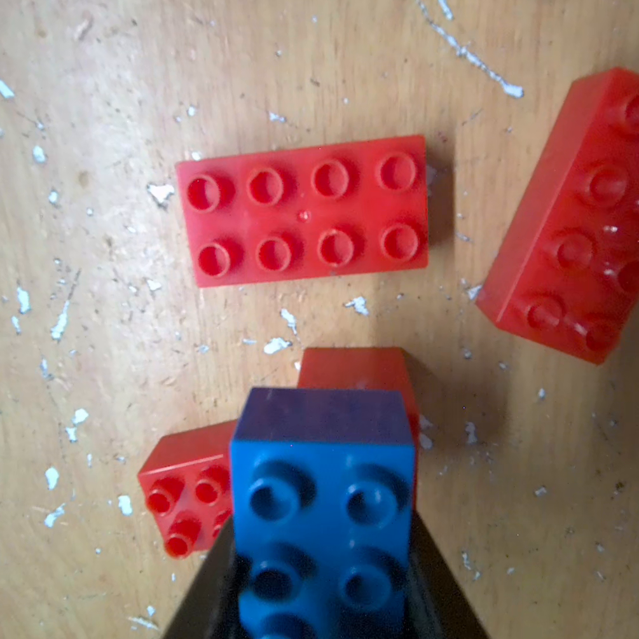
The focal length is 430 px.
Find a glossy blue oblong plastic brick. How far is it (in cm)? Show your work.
Pixel: (322, 446)
Edge pixels: (236, 532), (409, 534)
Size in the image = sqrt((409 - 236)**2 + (534 - 532)**2) = 173 px
True size ~ 3.1 cm
Distance = focal length * true size / size in the image = 430 * 3.1 / 173 = 7.7 cm
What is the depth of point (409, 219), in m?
0.11
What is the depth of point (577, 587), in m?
0.16
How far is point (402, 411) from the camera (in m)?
0.08
